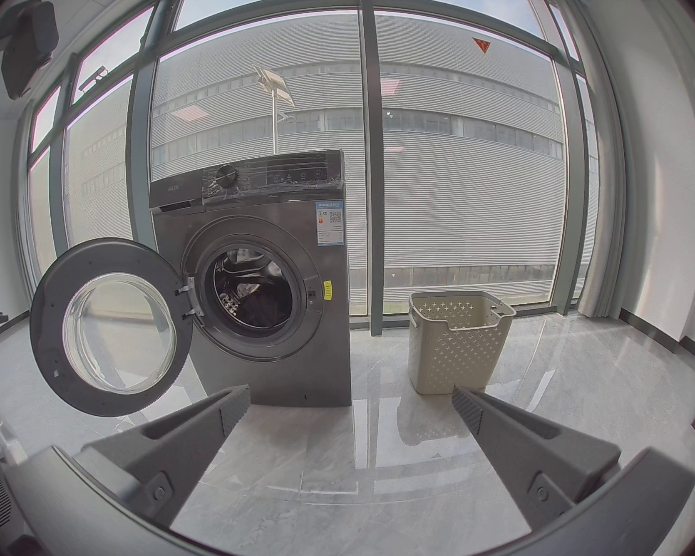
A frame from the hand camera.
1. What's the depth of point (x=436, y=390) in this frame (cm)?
Estimated at 74.0 cm.
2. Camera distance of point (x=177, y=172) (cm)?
It's roughly 103.6 cm from the lens.
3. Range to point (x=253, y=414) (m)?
Roughly 0.686 m from the viewpoint.
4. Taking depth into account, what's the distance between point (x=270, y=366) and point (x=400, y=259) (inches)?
Looks like 32.9 in.
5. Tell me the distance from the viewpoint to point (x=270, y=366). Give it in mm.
655 mm or so.
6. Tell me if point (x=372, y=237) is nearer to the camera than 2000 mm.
yes
